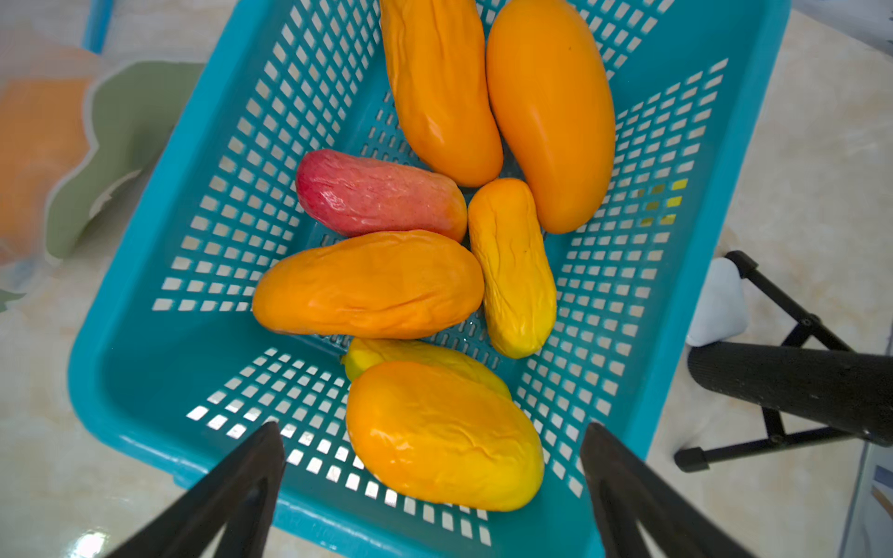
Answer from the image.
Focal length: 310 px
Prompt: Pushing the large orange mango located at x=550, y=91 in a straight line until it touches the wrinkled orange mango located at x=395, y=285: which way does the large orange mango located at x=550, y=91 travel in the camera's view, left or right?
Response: left

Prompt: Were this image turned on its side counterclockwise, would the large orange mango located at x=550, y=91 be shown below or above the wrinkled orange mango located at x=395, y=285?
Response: above

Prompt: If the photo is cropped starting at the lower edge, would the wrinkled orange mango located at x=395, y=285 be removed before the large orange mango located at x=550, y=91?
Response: yes

